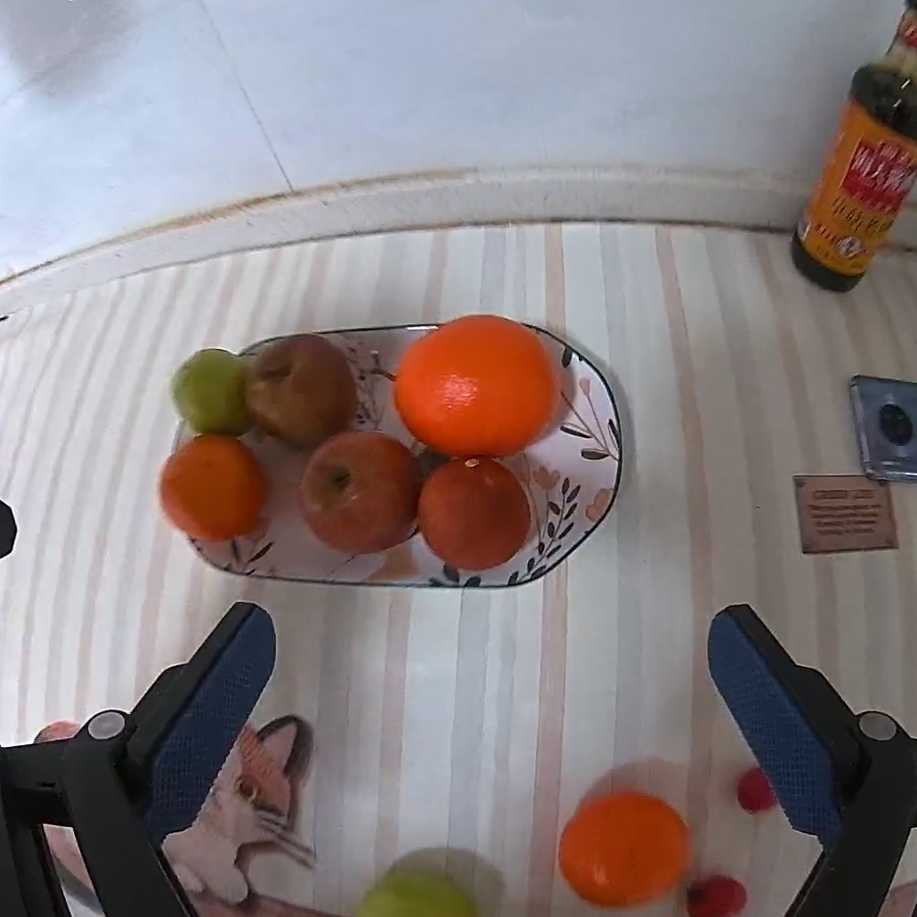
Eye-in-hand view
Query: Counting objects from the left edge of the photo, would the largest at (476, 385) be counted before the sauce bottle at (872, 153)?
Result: yes
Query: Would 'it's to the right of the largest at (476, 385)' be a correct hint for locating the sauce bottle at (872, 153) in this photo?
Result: yes
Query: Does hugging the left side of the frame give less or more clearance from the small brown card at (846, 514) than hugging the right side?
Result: more
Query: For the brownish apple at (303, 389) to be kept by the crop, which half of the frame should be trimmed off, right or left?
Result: right
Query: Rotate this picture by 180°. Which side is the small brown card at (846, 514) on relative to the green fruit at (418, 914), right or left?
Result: left
